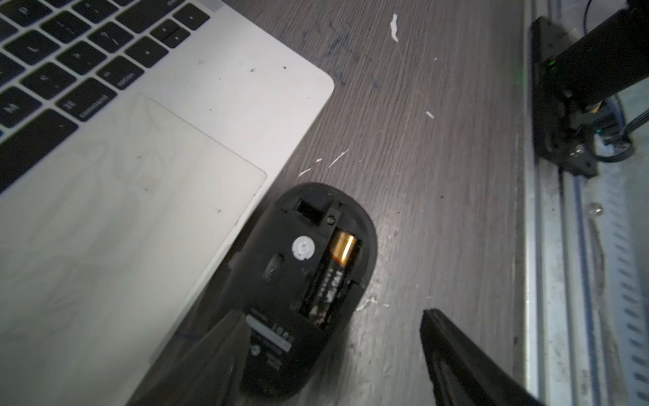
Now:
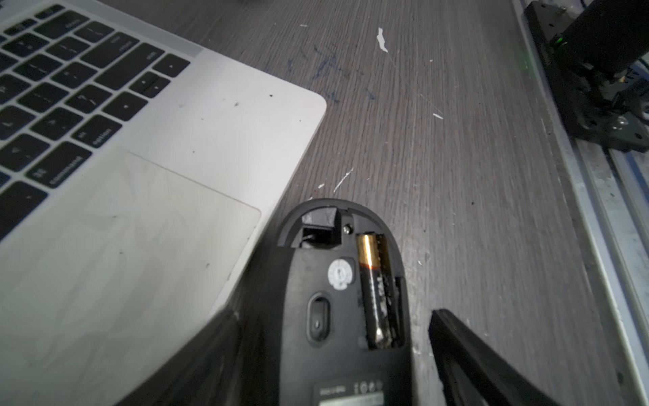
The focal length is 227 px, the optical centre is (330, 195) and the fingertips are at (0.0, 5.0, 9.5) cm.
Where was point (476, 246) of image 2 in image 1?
[436, 232]
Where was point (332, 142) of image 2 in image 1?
[334, 122]
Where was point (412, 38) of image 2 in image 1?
[422, 32]
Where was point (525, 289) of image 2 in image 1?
[465, 270]
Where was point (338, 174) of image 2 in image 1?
[334, 152]
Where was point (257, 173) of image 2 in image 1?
[265, 140]
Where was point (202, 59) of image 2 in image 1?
[221, 15]
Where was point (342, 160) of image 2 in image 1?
[340, 140]
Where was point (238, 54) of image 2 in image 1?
[255, 16]
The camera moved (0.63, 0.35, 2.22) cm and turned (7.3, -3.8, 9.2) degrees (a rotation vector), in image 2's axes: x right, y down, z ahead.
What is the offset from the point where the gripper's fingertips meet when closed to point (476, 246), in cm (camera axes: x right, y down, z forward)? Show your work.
Match in image 1: (436, 232)
Lens distortion: small
With the camera's turn undone = (436, 232) rotated by (-7.3, 3.8, -9.2) degrees = (465, 244)
Disparity in x = 465 - 476 = -11 px
Pixels from centre = 465 - 330 = 135 px
Depth = (focal length * move right - pixels from centre * move ahead) / disparity = (227 * 0.63 - 135 * 2.22) / (-11) = (143.01 - 299.7) / (-11) = -156.69 / (-11) = 14.2 cm
Right of the camera ~ 9.1 cm
Down from the camera ~ 3.0 cm
Offset = (right, down, depth) - fingertips = (9.1, 3.0, 14.2) - (0.0, 5.0, 9.5) = (9.1, -2.0, 4.7) cm
Between the fingers? no
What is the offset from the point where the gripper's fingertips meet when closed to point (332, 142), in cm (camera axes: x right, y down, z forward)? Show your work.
Match in image 1: (334, 122)
Lens distortion: small, but non-square pixels can throw off triangulation
Depth ~ 14.9 cm
Right of the camera ~ 0.2 cm
Down from the camera ~ -3.2 cm
Offset = (right, down, depth) - fingertips = (0.2, -3.2, 14.9) - (0.0, 5.0, 9.5) = (0.2, -8.2, 5.4) cm
Between the fingers? no
